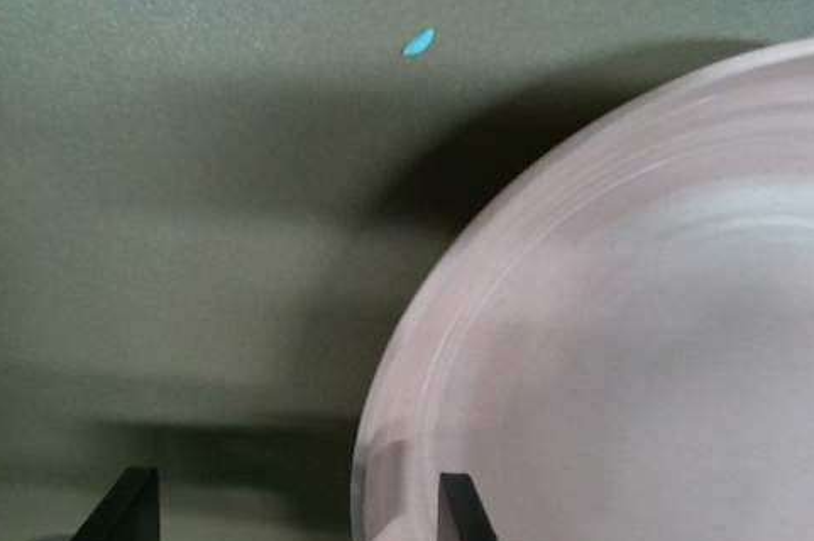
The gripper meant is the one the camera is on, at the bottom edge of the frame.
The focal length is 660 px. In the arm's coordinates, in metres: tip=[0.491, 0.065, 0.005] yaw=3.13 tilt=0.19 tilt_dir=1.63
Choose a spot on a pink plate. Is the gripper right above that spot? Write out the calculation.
Pink plate: pixel (671, 369)
Going straight down, the gripper lands at: (299, 496)
Offset right in the image: about 0.095 m
Offset up in the image: about 0.036 m
Image right, in the arm's axes = (cos(yaw), sin(yaw)) = (cos(3.13), sin(3.13)) = (-1.000, 0.012)
Image up, in the arm's axes = (-sin(yaw), cos(yaw)) = (-0.012, -1.000)
Move = offset right * image right + offset up * image up = 0.095 * (-1.000, 0.012) + 0.036 * (-0.012, -1.000) = (-0.095, -0.035) m
New position = tip + move = (0.491, 0.065) + (-0.095, -0.035) = (0.396, 0.030) m
Length of the move = sqrt((-0.095)^2 + (-0.035)^2) = 0.101 m
Lined up (within 0.02 m)? 0.101 >= 0.02, so no
